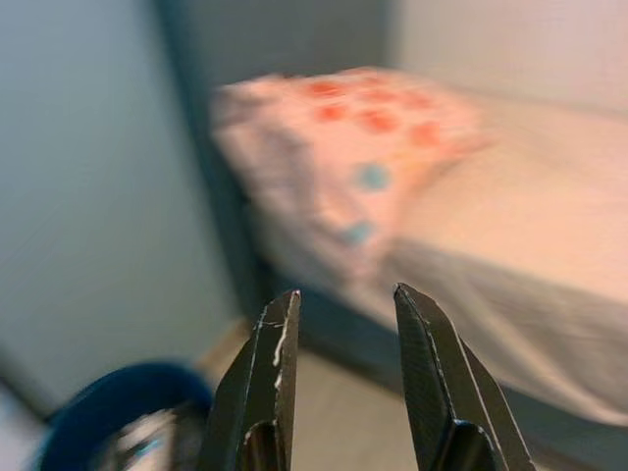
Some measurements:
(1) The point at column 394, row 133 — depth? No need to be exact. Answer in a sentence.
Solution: From the viewpoint of this photo, the point at column 394, row 133 is 71 cm away.
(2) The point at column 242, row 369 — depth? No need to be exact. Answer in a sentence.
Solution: From the viewpoint of this photo, the point at column 242, row 369 is 8 cm away.
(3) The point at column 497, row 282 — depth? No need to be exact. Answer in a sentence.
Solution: From the viewpoint of this photo, the point at column 497, row 282 is 63 cm away.
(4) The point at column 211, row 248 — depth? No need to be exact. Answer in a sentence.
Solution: From the viewpoint of this photo, the point at column 211, row 248 is 92 cm away.
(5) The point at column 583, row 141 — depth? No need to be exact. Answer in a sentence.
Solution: From the viewpoint of this photo, the point at column 583, row 141 is 95 cm away.
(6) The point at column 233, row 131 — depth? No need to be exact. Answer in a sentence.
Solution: From the viewpoint of this photo, the point at column 233, row 131 is 68 cm away.
